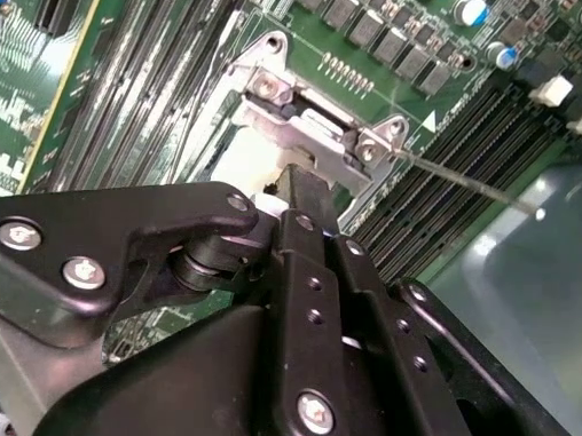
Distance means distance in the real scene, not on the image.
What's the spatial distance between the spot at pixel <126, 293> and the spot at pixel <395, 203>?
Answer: 128 mm
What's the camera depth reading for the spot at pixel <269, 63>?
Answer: 162 mm
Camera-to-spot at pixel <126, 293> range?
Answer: 96 mm
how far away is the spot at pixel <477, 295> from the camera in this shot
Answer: 194 mm
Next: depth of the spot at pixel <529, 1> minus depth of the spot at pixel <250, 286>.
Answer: 40 mm
